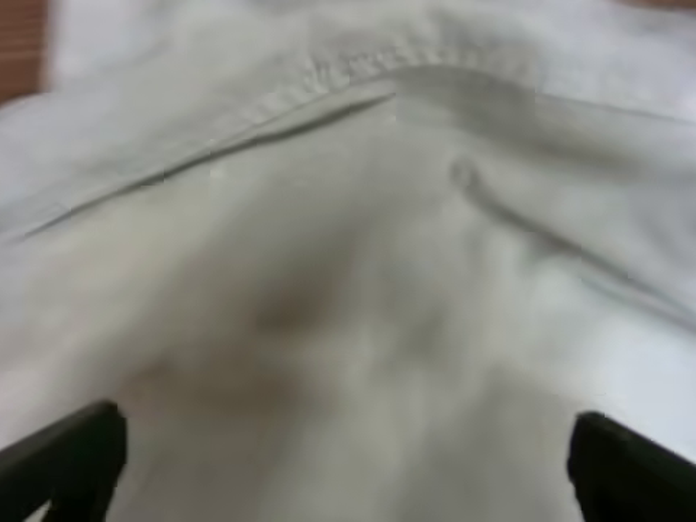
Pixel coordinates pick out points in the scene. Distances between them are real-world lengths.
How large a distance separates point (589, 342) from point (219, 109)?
0.158 meters

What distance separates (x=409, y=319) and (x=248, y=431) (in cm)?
6.9

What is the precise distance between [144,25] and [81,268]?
0.093 metres

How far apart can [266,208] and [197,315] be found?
0.149ft

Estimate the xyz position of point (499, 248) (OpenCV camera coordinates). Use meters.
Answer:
(0.054, -0.004, 0.168)

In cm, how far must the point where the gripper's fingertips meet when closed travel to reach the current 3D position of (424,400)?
7.7

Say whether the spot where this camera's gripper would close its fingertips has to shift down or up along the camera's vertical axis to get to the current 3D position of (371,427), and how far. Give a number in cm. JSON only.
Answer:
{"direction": "down", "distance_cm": 2.4}

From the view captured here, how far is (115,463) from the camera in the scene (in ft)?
0.305

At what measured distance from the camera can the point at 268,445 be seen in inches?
6.52

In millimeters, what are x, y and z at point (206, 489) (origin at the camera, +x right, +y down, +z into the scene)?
(-50, 81, 165)

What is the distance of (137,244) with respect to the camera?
17.0 centimetres

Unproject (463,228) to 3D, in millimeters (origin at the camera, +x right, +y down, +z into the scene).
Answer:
(41, -12, 169)

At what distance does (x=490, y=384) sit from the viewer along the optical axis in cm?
16.6

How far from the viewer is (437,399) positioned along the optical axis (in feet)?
0.544

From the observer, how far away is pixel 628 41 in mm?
172

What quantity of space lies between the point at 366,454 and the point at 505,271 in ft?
0.267

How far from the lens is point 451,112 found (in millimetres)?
171

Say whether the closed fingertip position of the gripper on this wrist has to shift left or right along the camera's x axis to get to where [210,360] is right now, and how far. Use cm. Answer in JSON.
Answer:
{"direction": "left", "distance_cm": 4.8}

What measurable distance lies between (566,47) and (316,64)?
92 millimetres

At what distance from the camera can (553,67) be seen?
0.172 metres

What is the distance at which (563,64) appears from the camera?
17.2 centimetres

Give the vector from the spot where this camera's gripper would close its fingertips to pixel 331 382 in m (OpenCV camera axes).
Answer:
(-0.006, 0.009, 0.071)
